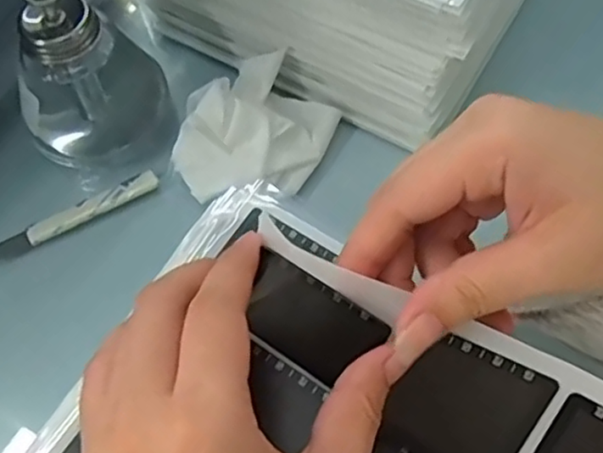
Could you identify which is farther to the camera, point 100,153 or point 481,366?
point 100,153

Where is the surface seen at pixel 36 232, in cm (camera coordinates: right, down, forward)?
(-14.4, 0.3, 35.0)

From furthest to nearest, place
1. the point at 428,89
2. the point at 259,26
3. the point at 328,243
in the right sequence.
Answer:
the point at 259,26, the point at 428,89, the point at 328,243

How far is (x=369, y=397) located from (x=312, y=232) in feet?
0.314

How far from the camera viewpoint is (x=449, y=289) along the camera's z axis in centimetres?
21.2

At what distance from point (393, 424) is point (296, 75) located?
210 millimetres

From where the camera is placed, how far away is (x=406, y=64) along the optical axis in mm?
323

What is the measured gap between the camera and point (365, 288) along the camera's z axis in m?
0.228

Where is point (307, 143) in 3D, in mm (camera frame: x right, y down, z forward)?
(3, -45, 362)

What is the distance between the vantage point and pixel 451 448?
9.69 inches

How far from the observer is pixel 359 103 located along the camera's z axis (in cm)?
36.6

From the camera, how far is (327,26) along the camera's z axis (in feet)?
1.084

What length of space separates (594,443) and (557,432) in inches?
0.47

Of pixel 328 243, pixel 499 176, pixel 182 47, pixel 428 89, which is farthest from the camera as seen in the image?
pixel 182 47

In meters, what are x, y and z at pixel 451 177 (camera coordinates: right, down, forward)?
(0.048, -0.015, 0.211)

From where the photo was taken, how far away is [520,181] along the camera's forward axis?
0.668ft

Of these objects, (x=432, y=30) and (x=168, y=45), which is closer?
(x=432, y=30)

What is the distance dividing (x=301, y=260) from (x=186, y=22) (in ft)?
0.744

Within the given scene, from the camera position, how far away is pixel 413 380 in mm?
243

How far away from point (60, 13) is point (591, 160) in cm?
25.1

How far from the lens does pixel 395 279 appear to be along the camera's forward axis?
238mm

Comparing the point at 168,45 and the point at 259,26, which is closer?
the point at 259,26

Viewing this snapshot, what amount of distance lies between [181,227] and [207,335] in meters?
0.192
